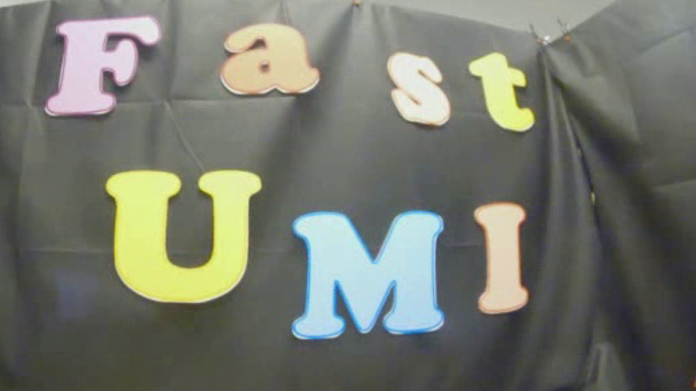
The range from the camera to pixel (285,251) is 95.6 centimetres.
